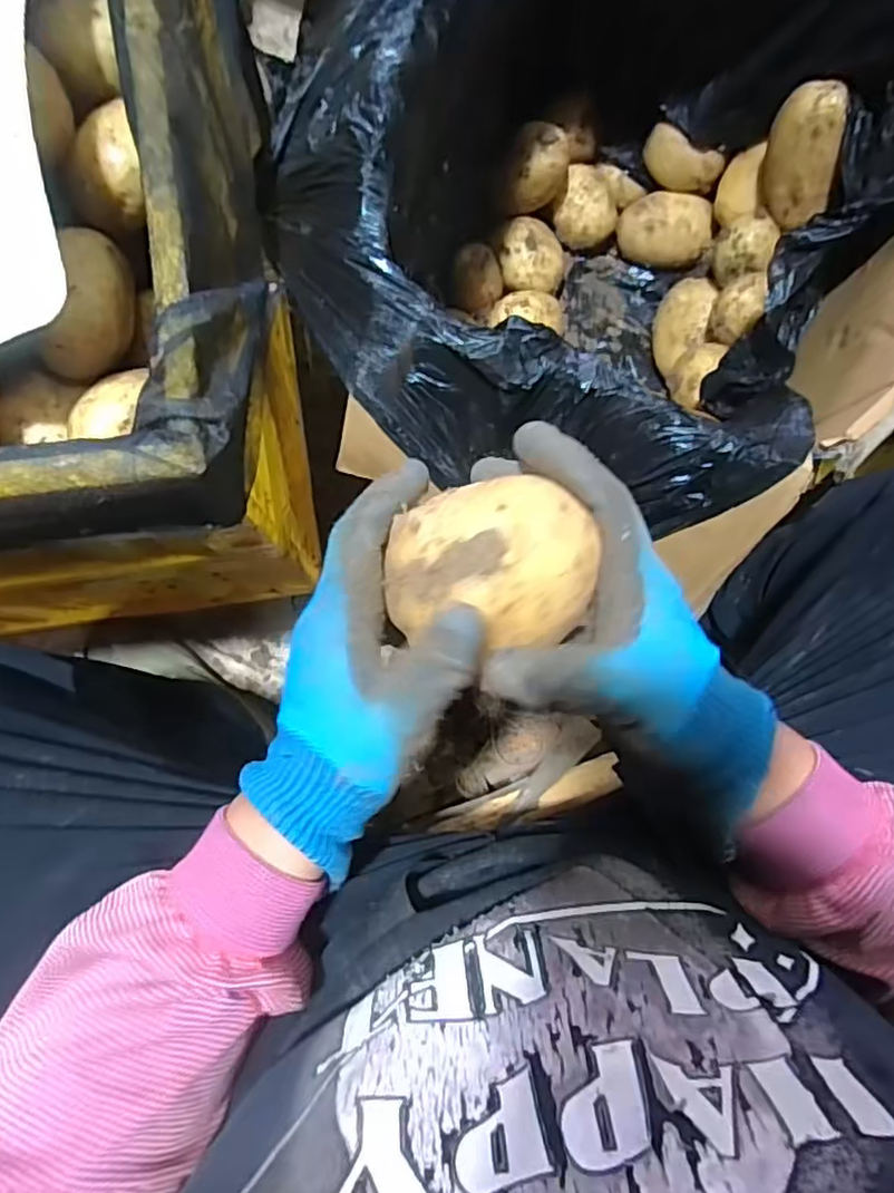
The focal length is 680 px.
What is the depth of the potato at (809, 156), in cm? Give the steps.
Opposite edges: (819, 80), (783, 232)
True size ≈ 14.3 cm
Apparent size = √((819 − 783)² + (232 − 80)²) = 156 px
Distance from the camera = focal length × true size / apparent size = 680 × 14.3 / 156 = 62.3 cm
